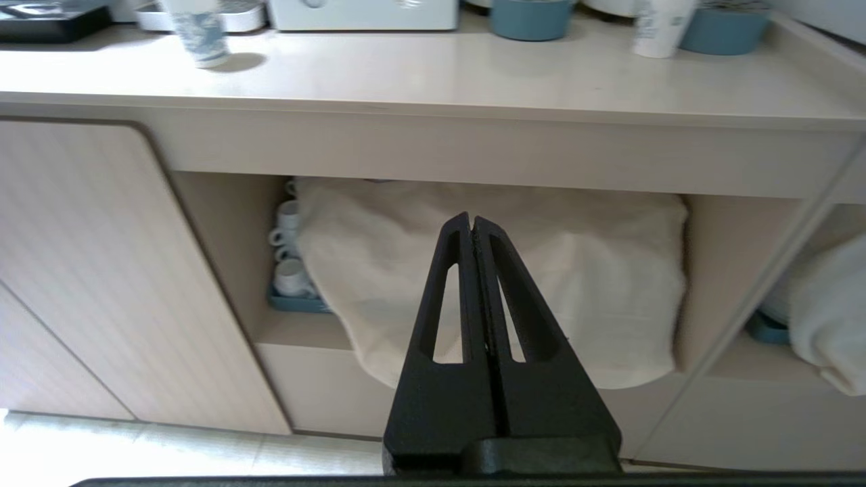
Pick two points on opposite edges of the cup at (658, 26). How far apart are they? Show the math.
True size ≈ 6.2 cm
Endpoints: (635, 23), (685, 30)
Size in pixels = sqrt((685 - 635)^2 + (30 - 23)^2) = 50 px
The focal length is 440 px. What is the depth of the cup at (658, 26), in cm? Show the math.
Distance = focal length * true size / size in pixels = 440 * 6.2 / 50 = 54.6 cm
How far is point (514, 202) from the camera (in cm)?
81.3
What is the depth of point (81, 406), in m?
1.08
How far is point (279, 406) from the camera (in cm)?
97.6
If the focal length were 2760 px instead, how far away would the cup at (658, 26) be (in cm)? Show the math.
Distance = focal length * true size / size in pixels = 2760 * 6.2 / 50 = 342.2 cm
